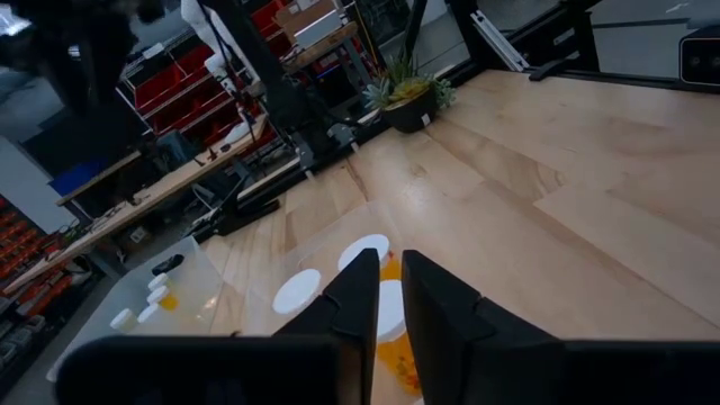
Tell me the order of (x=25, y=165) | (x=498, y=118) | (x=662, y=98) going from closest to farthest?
(x=662, y=98), (x=498, y=118), (x=25, y=165)

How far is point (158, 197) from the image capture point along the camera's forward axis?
2.210m

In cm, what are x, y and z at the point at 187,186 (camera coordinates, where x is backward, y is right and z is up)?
(-216.1, -104.6, 12.1)

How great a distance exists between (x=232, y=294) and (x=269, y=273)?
6.1 centimetres

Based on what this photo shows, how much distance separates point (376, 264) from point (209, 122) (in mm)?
3825

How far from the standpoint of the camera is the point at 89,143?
141.37 inches

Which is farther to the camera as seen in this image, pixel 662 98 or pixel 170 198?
pixel 170 198

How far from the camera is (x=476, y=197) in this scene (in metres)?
0.395

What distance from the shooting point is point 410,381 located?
9.33 inches

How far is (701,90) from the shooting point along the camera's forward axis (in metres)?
0.344

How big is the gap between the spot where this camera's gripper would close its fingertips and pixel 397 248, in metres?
0.286

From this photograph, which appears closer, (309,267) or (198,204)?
(309,267)

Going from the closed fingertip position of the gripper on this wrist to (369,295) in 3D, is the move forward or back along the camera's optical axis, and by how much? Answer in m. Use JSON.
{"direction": "back", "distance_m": 0.033}

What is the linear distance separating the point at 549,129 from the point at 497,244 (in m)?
0.193

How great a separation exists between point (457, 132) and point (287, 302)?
38.4 cm

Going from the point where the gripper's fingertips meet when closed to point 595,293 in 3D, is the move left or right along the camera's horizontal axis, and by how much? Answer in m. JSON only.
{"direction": "right", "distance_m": 0.146}

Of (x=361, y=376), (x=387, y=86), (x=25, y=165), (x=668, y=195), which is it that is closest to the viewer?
(x=361, y=376)

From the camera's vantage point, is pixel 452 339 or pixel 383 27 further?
pixel 383 27

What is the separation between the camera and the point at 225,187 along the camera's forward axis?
9.881ft

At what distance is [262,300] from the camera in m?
0.443

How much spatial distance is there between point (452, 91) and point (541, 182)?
0.333 metres

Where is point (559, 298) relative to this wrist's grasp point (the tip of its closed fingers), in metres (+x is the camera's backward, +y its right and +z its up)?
(-0.142, 0.126, -0.045)

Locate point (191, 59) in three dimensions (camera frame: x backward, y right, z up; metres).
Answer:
(-3.457, -1.636, 1.409)

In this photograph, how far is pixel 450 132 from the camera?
567 millimetres

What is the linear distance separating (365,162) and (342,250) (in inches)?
9.46

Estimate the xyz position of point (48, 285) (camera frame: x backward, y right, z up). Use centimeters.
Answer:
(-347.7, -303.1, -76.0)

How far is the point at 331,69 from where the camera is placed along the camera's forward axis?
3.208 meters
